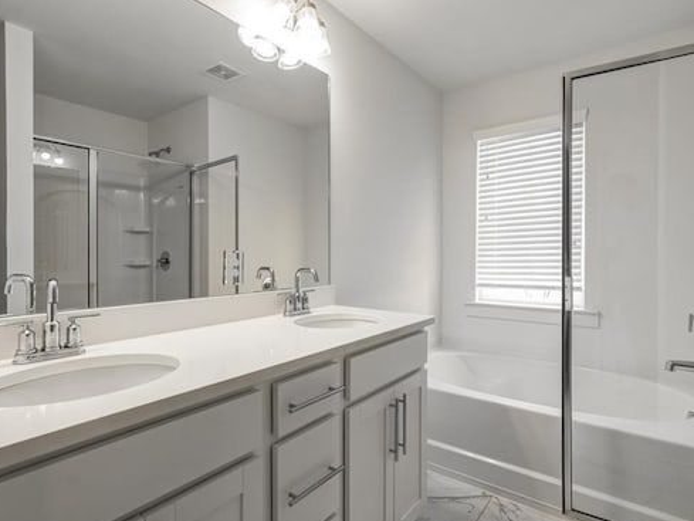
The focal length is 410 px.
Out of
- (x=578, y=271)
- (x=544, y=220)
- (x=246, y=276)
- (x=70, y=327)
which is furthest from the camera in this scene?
(x=544, y=220)

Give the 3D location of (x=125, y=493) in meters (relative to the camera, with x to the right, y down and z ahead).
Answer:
(-0.37, 0.38, 0.65)

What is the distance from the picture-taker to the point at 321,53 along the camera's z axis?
1802 millimetres

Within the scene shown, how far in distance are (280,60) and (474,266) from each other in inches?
79.7

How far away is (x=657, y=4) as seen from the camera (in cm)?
220

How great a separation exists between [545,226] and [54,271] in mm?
2743

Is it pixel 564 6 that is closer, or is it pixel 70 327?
pixel 70 327

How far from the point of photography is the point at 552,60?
2738mm

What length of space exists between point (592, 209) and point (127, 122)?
199cm

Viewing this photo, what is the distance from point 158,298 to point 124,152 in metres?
0.47

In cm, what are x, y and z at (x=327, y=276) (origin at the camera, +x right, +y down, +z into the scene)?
(-11, 8, 203)

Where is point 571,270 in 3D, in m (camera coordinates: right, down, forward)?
(0.98, 0.04, 1.92)

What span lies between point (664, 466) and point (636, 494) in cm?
17

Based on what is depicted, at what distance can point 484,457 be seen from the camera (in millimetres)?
2091

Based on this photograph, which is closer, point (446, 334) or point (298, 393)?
point (298, 393)

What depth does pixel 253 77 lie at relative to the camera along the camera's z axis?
166cm

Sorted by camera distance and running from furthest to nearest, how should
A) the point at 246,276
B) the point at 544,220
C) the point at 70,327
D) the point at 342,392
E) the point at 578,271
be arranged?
the point at 544,220 → the point at 578,271 → the point at 246,276 → the point at 342,392 → the point at 70,327

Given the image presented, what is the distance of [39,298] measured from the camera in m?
1.00

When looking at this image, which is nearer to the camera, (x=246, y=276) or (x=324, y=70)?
(x=246, y=276)

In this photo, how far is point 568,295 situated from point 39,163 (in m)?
2.01

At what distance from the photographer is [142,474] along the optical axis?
675 mm

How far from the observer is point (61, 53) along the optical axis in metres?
1.06

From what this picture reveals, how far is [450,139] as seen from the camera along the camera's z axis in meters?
3.18
